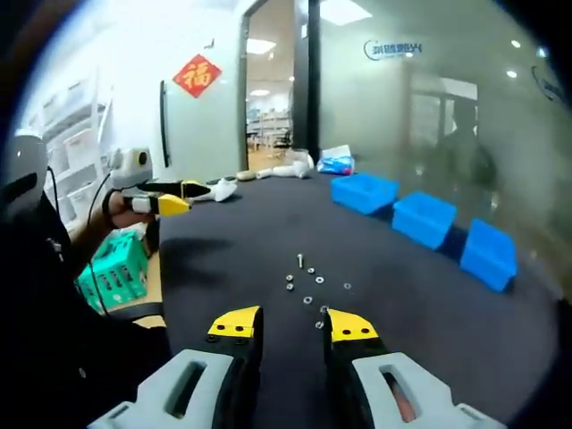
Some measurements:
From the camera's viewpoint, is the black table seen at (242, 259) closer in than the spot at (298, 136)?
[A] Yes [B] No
[A] Yes
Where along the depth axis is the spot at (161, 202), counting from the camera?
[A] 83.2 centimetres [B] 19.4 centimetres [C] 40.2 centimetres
[B] 19.4 centimetres
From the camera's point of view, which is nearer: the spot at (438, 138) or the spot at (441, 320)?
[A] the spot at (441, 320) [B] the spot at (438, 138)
[A] the spot at (441, 320)
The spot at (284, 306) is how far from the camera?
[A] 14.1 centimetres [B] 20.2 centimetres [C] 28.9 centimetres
[B] 20.2 centimetres
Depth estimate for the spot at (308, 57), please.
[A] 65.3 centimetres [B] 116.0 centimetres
[A] 65.3 centimetres
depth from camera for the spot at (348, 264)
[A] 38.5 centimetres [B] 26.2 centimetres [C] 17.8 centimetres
[B] 26.2 centimetres
